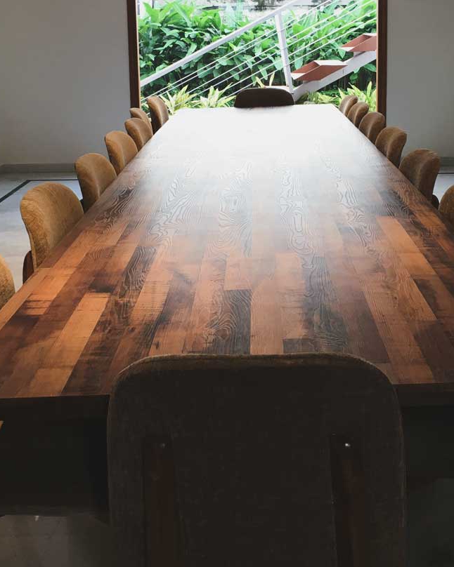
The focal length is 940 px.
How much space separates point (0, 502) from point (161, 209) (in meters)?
1.48

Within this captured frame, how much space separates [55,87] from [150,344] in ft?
24.2

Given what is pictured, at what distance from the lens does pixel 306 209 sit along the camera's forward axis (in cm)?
314

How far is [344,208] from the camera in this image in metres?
3.14

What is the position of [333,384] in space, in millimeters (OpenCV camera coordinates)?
(157, 149, 1394)

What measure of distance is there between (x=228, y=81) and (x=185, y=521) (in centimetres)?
1158

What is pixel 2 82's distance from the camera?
8838 mm

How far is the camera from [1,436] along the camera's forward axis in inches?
85.0

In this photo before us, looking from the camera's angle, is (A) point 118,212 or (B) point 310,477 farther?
(A) point 118,212

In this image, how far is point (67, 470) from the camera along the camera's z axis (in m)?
2.01

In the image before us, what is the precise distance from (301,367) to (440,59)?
25.9ft

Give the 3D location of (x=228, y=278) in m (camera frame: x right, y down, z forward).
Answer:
(0.00, -0.01, 2.29)

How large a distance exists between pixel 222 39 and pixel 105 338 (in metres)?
10.5

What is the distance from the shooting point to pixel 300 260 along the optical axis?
2442 millimetres

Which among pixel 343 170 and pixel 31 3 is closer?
pixel 343 170

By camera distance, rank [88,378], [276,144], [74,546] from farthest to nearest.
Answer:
[276,144]
[74,546]
[88,378]

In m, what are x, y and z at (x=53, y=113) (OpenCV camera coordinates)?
(-1.64, -1.61, 8.88)

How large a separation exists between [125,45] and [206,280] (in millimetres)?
6860

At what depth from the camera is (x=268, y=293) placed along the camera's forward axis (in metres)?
2.15

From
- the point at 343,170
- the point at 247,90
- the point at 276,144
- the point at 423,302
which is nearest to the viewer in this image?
the point at 423,302

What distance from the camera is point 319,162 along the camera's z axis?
167 inches

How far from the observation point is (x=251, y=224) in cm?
290
